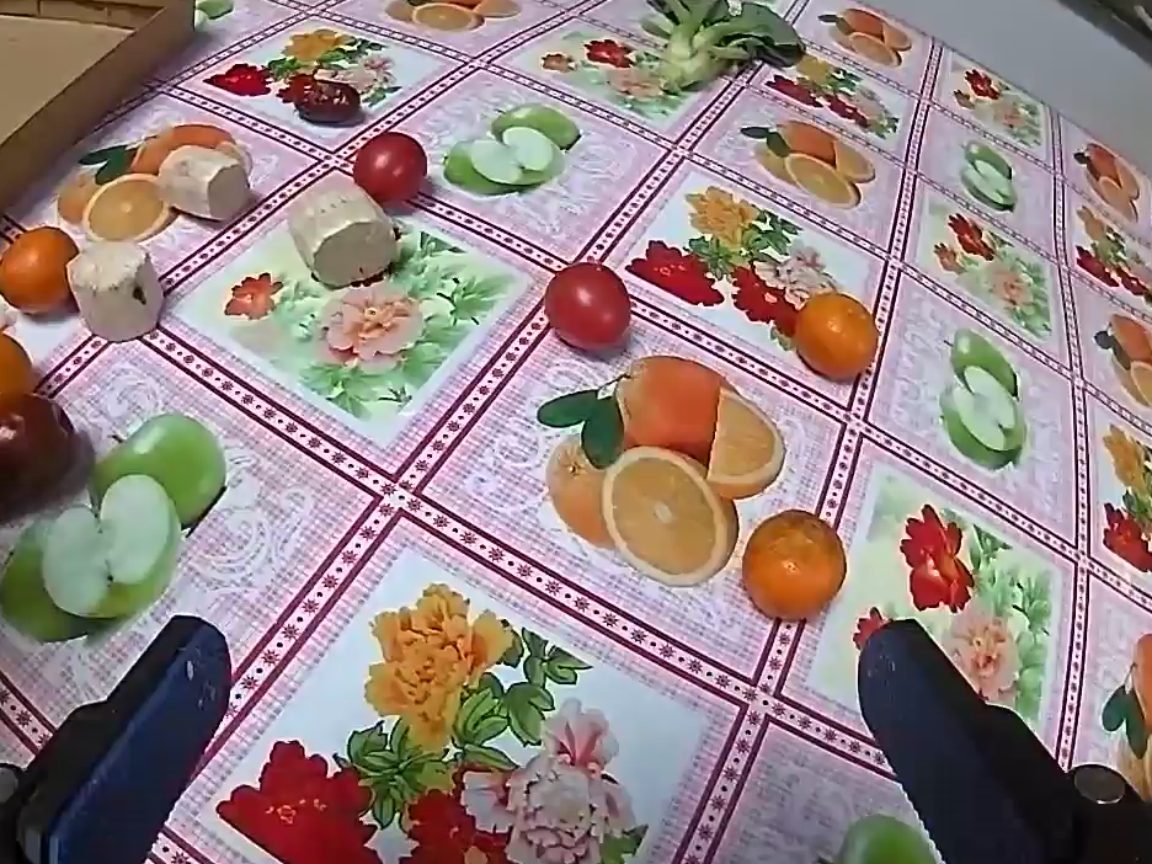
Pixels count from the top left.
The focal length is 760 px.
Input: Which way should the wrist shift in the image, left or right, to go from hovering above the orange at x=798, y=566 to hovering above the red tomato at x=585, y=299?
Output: Left
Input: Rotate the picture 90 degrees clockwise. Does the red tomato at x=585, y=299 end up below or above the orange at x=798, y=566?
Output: Above
